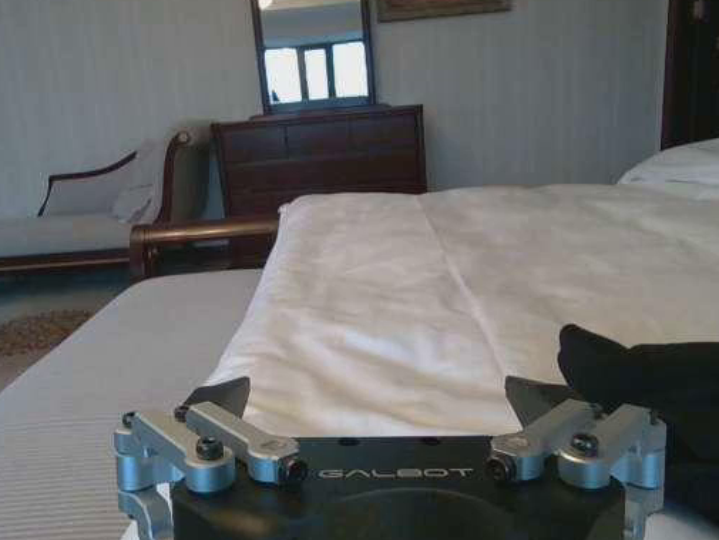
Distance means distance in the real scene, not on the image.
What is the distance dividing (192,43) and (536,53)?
2076 mm

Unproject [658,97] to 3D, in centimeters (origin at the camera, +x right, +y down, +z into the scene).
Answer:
(185.5, -107.1, 348.1)

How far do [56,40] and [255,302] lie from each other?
3282 millimetres

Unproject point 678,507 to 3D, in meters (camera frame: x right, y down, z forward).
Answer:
(0.194, 0.144, 0.345)

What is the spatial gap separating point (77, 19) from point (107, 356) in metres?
2.973

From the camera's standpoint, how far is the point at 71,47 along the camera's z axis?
130.21 inches

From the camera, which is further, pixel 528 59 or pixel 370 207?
pixel 528 59

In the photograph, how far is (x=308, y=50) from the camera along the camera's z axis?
3332 mm

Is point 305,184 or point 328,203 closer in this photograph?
point 328,203

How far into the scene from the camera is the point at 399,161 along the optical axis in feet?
10.125

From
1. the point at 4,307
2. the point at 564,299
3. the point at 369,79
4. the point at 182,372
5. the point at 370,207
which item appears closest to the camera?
the point at 564,299

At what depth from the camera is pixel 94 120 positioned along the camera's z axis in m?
3.421

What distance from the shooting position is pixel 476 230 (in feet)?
3.556

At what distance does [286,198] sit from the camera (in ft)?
10.273

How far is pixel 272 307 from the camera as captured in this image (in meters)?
0.776

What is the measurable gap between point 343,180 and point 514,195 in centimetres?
180.8

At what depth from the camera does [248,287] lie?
148.6 centimetres

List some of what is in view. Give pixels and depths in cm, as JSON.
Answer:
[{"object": "T-shirt", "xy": [702, 396], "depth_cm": 34.8}]
